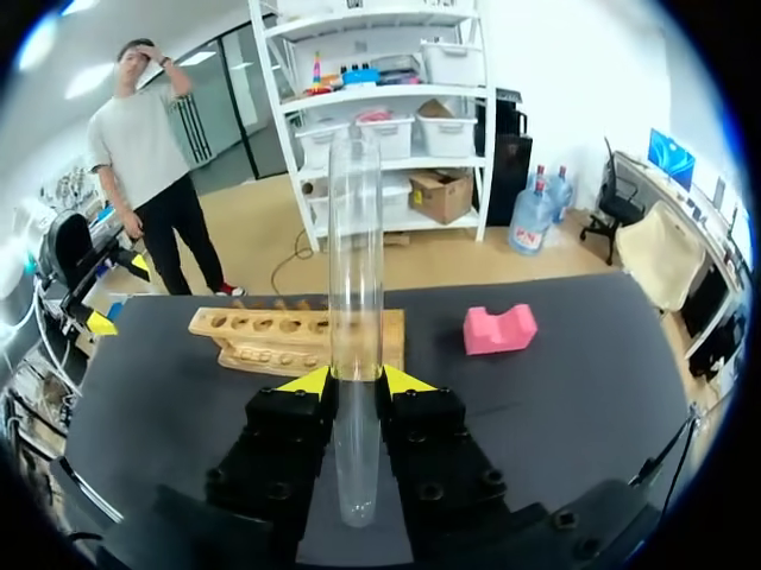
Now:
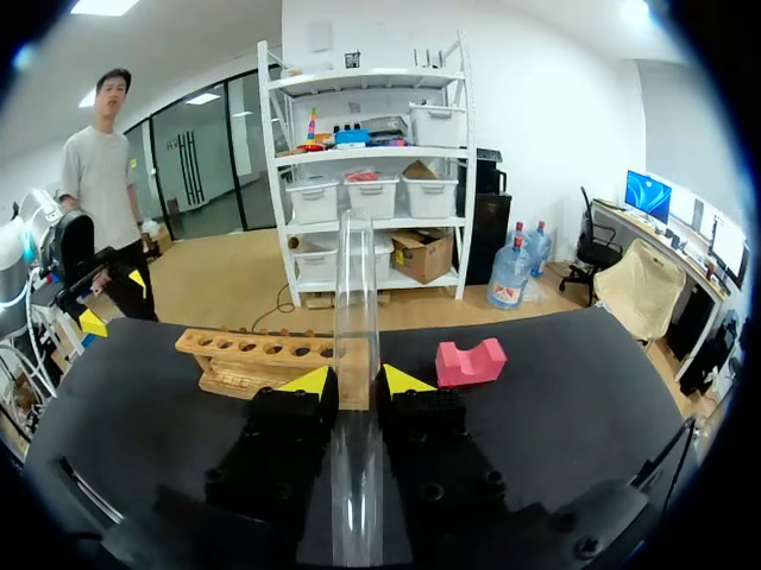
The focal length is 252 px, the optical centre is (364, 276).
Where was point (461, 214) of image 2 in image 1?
[481, 154]
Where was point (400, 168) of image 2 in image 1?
[414, 106]
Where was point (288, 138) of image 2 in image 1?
[292, 83]
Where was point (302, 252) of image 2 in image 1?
[317, 197]
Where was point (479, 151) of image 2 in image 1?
[498, 91]
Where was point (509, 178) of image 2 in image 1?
[529, 121]
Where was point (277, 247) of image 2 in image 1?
[291, 193]
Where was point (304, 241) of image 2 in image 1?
[319, 186]
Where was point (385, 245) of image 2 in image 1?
[403, 185]
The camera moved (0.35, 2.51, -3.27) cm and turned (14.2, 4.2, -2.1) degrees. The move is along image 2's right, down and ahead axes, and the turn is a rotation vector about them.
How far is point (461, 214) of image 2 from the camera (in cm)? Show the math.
In image 1: (481, 154)
Lens distortion: too large to triangulate
Depth by eye ≈ 145.8 cm
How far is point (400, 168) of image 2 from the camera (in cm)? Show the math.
In image 1: (414, 106)
Lens distortion: too large to triangulate
Depth by eye ≈ 164.6 cm
